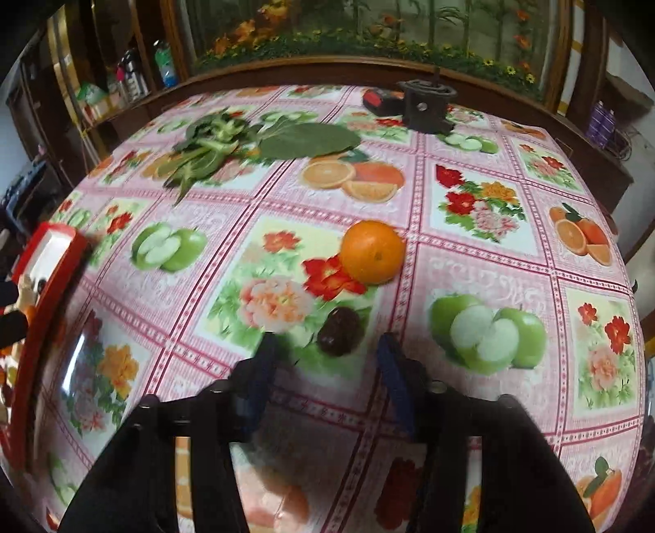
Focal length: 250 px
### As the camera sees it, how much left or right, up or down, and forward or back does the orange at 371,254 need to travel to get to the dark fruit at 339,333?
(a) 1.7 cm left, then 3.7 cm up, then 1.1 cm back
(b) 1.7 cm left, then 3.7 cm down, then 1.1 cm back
(b)

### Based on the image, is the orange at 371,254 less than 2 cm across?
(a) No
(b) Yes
(a)

